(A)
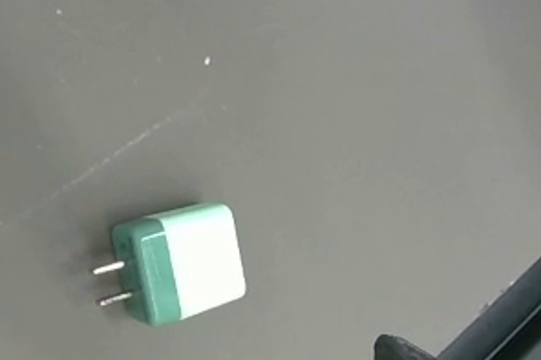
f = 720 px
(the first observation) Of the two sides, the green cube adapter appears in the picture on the left.
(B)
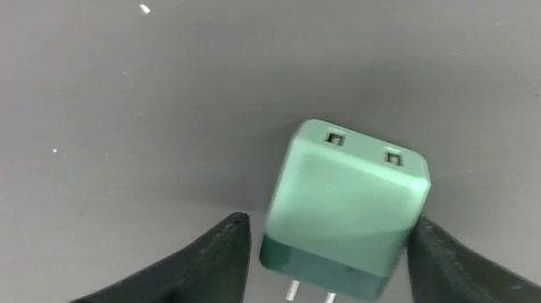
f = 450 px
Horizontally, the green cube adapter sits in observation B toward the right.
